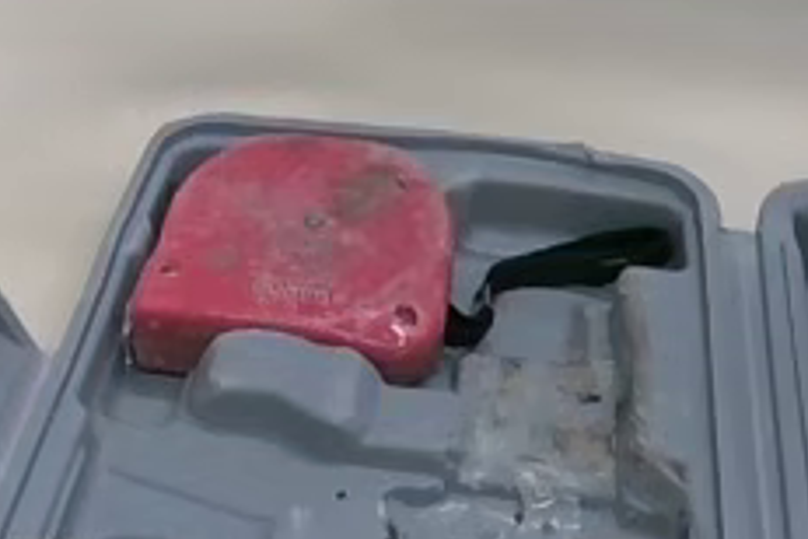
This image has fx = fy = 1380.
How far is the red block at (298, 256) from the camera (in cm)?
26.4
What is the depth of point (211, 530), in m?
0.234
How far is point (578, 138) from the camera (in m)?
0.345
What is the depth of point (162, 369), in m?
0.259
